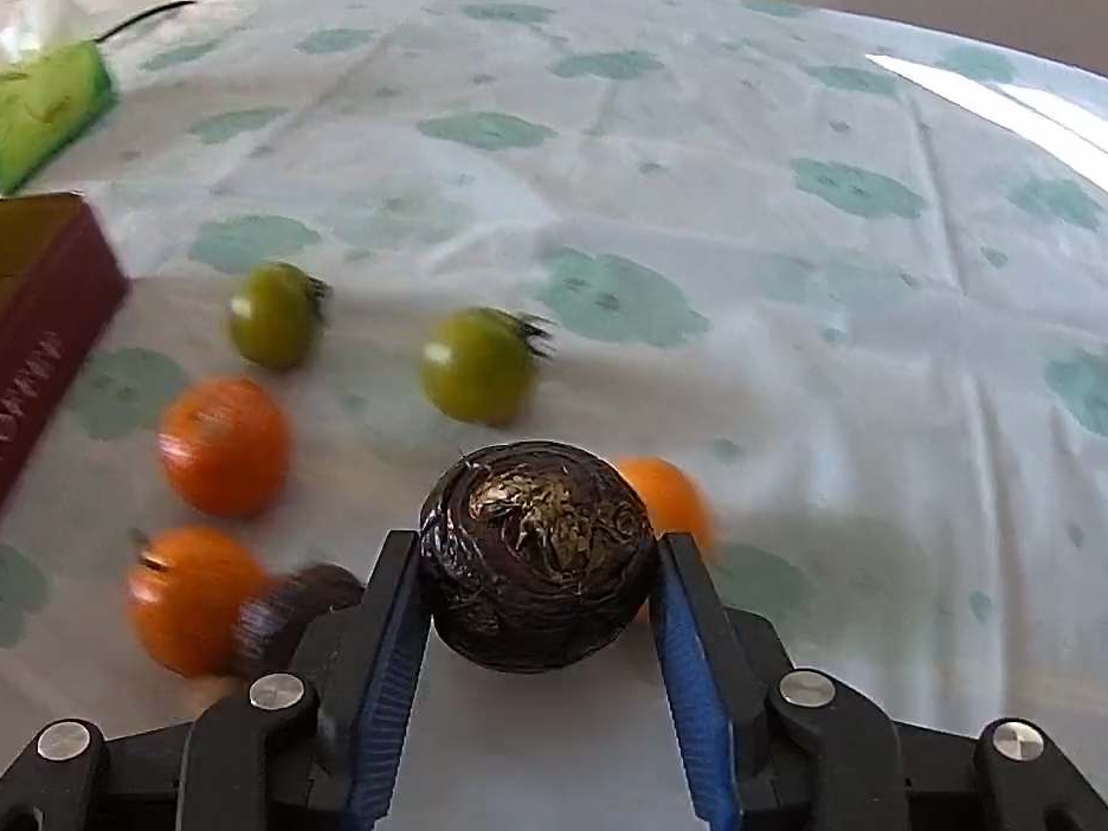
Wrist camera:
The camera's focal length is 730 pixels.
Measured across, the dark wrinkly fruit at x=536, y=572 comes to 37 mm.
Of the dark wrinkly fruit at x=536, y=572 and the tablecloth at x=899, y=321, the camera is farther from the tablecloth.
